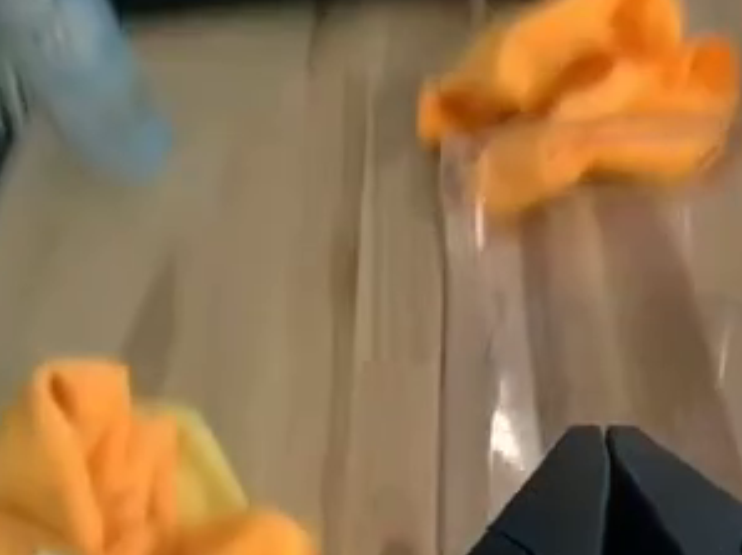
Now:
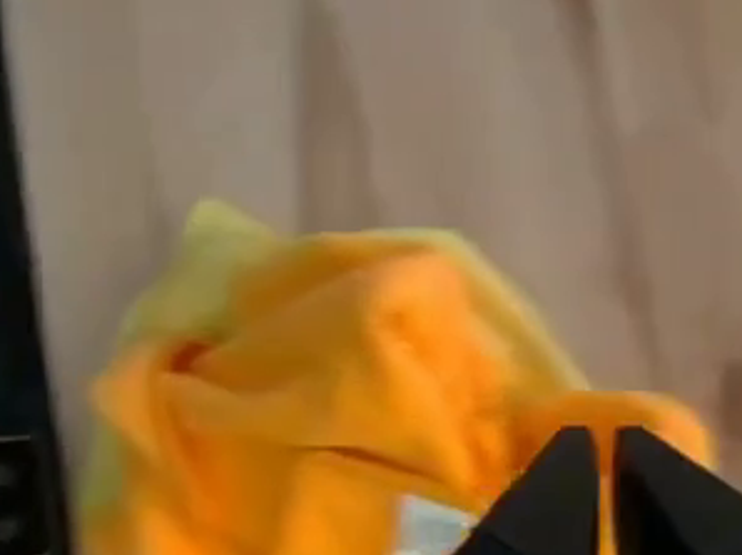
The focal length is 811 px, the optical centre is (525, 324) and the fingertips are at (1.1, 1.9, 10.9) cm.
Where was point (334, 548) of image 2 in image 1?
out of view
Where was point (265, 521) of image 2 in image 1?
out of view
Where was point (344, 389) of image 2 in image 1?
[11, 450]
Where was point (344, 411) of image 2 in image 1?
[10, 470]
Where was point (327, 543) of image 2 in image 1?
out of view
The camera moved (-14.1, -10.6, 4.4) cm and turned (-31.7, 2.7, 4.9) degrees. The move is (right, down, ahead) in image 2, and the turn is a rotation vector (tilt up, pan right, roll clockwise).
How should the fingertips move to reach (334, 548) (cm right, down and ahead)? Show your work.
Same point in image 1: out of view, so can't triangulate
Depth ≈ 23.2 cm
Right of the camera = (x - centre x) × depth / focal length = (334 - 525) × 23.2 / 811 = -5.5 cm
Down from the camera = (y - centre y) × depth / focal length = (548 - 324) × 23.2 / 811 = 6.4 cm
Offset = (right, down, depth) - fingertips = (-5.5, 6.4, 23.2) - (1.1, 1.9, 10.9) = (-6.6, 4.5, 12.3) cm
Between the fingers? no
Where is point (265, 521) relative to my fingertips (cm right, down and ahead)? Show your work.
Same point in image 1: out of view, so can't triangulate
Depth ≈ 23.4 cm
Right of the camera = (x - centre x) × depth / focal length = (265 - 525) × 23.4 / 811 = -7.5 cm
Down from the camera = (y - centre y) × depth / focal length = (521 - 324) × 23.4 / 811 = 5.7 cm
Offset = (right, down, depth) - fingertips = (-7.5, 5.7, 23.4) - (1.1, 1.9, 10.9) = (-8.6, 3.8, 12.5) cm
Between the fingers? no
